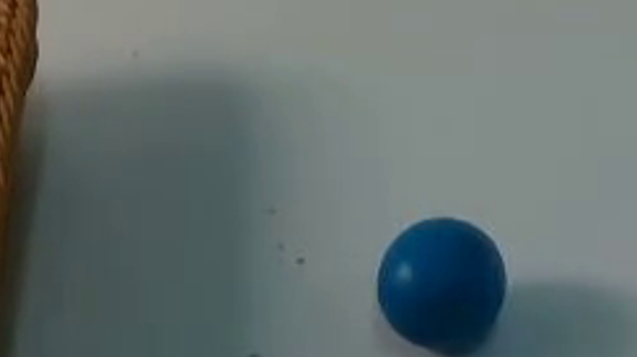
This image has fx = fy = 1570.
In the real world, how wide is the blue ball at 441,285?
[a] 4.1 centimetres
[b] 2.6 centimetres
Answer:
[a] 4.1 centimetres
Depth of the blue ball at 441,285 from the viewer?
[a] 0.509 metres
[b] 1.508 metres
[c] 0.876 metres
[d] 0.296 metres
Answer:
[a] 0.509 metres
